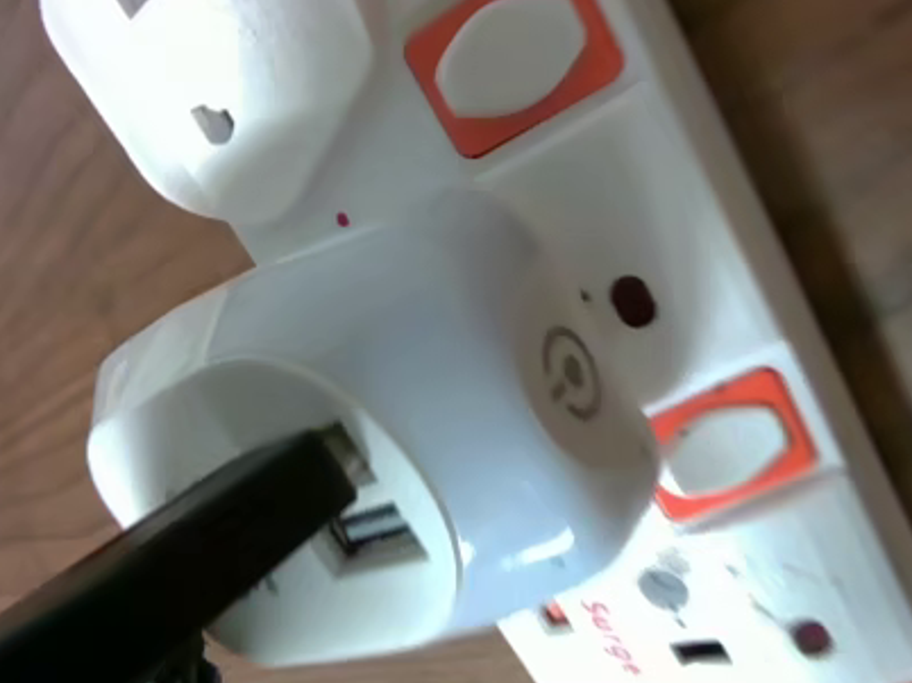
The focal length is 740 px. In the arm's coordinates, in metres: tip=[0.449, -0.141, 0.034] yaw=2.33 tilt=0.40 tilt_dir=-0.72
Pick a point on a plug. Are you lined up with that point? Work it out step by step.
Plug: at (218, 60)
Where the gripper would land: (610, 553)
Gap right in the picture ≈ -0.053 m
Gap up in the picture ≈ 0.068 m
Picture right, in the arm's axes = (cos(yaw), sin(yaw)) = (cos(2.33), sin(2.33)) = (-0.688, 0.725)
Picture up, in the arm's axes = (-sin(yaw), cos(yaw)) = (-0.725, -0.688)
Move = gap right · picture right + gap up · picture up = -0.053 · (-0.688, 0.725) + 0.068 · (-0.725, -0.688) = (-0.013, -0.085) m
Target = tip + move = (0.449, -0.141) + (-0.013, -0.085) = (0.436, -0.226) m
Distance to move = √((-0.013)² + (-0.085)²) = 0.086 m
Lined up (within 0.02 m)? 0.086 ≥ 0.02, so no
